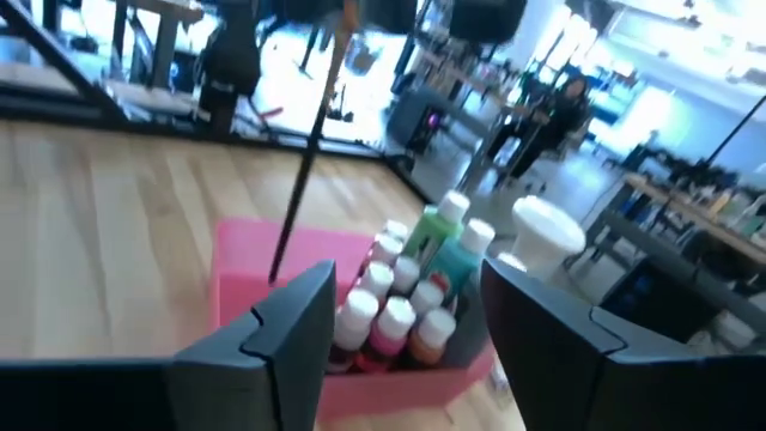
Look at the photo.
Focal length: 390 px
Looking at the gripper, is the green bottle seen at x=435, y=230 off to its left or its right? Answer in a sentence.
I'm going with right.
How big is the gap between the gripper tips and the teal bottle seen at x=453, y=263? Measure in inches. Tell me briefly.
10.5 inches away.
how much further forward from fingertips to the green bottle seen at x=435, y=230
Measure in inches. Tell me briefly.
The green bottle seen at x=435, y=230: 10.8 inches.
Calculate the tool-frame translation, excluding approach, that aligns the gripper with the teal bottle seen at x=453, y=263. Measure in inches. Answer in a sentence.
The sideways and vertical offset from the gripper's axis to the teal bottle seen at x=453, y=263 is 2.2 inches to the right and 4.6 inches down.
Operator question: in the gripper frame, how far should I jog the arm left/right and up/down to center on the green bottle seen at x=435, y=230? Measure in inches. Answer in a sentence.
Go 1.8 inches to the right and 4.0 inches down.
